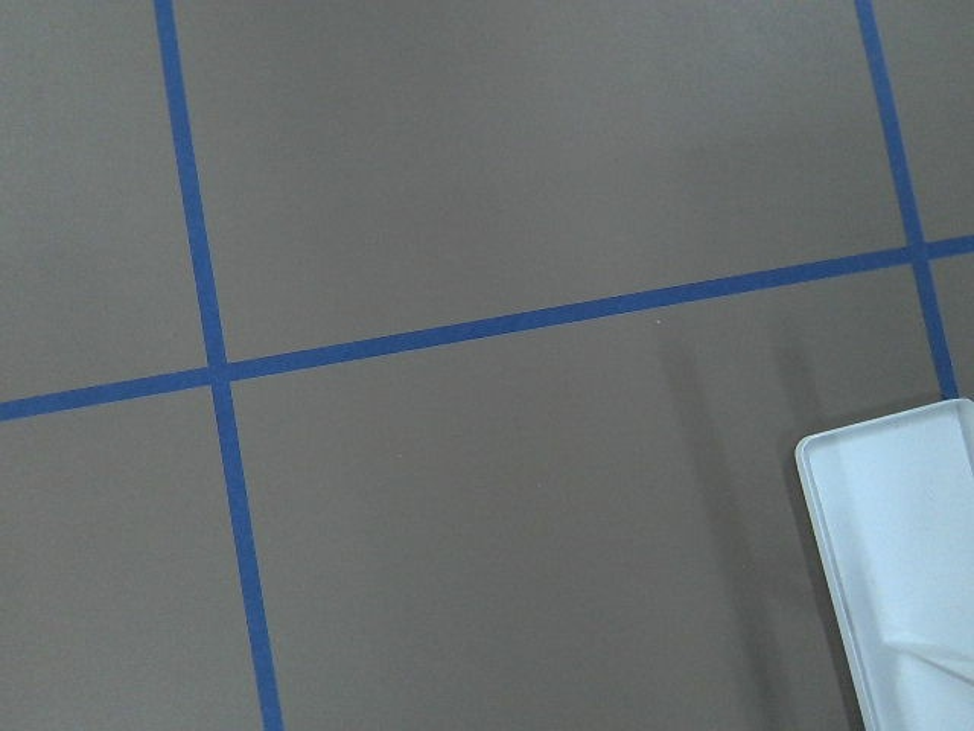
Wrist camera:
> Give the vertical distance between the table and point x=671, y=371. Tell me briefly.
Measured up from the table, point x=671, y=371 is at 0 millimetres.
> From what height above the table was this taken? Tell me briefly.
The lens's height over the table is 390 millimetres.
